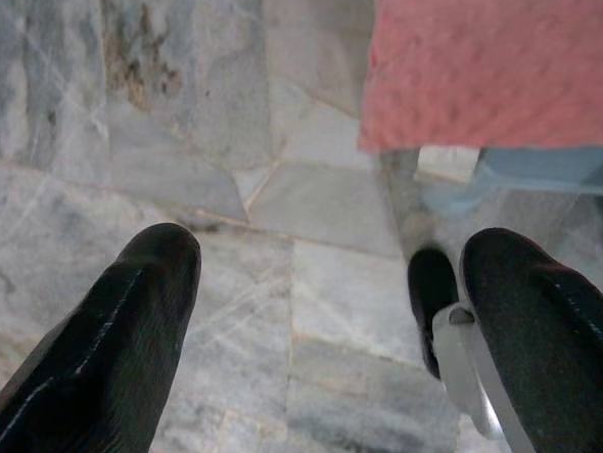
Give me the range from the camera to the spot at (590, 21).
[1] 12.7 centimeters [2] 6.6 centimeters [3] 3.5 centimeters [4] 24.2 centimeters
[4]
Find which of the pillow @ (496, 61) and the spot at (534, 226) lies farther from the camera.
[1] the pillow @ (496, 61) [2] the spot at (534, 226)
[2]
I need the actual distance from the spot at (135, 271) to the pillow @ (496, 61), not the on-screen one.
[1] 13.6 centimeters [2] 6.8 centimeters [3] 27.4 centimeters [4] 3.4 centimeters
[3]
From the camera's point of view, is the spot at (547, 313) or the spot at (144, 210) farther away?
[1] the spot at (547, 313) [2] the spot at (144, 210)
[2]
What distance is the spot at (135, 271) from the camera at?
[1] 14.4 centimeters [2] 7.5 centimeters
[2]
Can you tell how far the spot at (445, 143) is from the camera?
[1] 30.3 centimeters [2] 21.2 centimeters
[1]
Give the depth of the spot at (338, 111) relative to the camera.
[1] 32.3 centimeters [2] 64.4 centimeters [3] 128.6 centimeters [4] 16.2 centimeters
[2]
